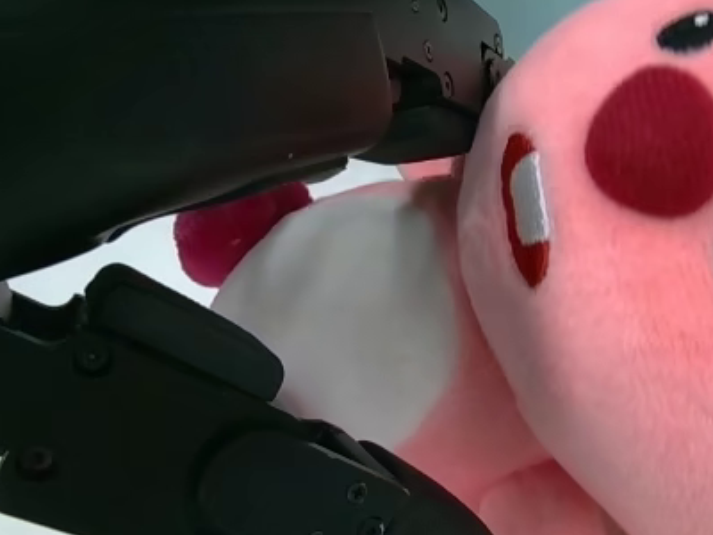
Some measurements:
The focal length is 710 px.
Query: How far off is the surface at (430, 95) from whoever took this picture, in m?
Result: 0.116 m
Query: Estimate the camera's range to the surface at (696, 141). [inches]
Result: 3.5 in
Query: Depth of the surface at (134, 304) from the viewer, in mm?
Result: 94 mm
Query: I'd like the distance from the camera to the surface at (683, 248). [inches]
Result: 3.5 in
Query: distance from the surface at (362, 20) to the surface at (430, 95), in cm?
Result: 3.1 cm
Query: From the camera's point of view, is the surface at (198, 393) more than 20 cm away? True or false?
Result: False
